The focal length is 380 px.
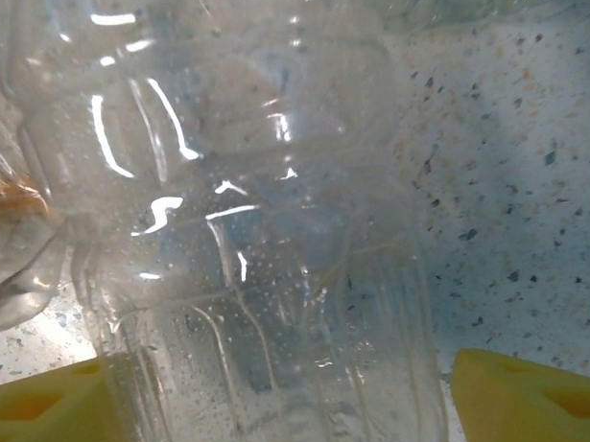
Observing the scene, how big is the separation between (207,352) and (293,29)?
0.095 metres

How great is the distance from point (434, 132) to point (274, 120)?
4.5 cm

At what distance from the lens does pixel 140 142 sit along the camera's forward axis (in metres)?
0.103

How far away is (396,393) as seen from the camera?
0.118 meters

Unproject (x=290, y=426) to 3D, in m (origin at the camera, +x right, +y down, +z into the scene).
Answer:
(-0.002, 0.065, 0.118)

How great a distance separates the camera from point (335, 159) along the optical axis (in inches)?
4.18

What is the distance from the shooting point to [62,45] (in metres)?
0.098

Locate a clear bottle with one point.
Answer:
[244, 234]

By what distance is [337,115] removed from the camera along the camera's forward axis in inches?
4.10

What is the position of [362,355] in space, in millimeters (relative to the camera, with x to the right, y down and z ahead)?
(21, 42, 115)

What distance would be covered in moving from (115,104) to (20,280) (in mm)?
58

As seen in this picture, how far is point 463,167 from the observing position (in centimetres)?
10.8

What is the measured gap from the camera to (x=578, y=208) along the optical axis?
0.112 m

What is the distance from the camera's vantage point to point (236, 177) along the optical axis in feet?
0.345

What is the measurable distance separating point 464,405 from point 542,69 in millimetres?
92
